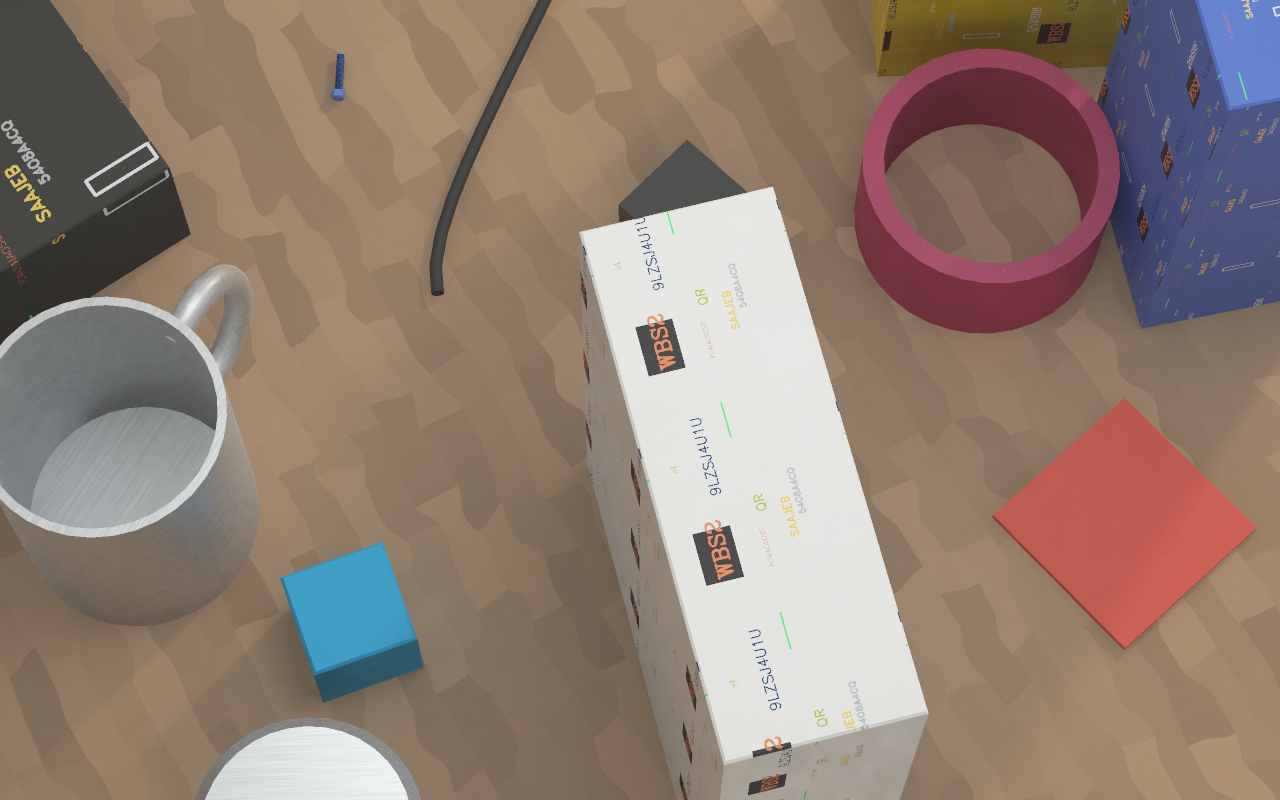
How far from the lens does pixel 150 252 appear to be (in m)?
1.192

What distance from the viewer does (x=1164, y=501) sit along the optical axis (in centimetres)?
116.4

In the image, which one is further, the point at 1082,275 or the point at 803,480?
the point at 1082,275

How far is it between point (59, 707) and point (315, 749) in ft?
0.508

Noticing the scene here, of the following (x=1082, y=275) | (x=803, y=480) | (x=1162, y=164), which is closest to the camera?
(x=803, y=480)

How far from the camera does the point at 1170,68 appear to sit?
1.075 m

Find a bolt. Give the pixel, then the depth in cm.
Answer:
(338, 89), 121.7 cm

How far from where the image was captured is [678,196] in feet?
3.834

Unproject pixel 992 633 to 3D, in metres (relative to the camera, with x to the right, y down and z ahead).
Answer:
(0.124, 0.082, 1.150)

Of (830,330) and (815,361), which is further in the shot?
(830,330)

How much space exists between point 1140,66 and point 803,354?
22.1cm

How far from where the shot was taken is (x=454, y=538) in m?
1.161

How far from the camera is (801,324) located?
962 mm

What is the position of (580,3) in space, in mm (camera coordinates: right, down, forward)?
(-22, -149, 1235)

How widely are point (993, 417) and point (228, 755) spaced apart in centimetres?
31.6

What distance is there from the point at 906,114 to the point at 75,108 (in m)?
0.296

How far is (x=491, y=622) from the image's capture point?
45.30 inches

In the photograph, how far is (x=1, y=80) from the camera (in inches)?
45.50
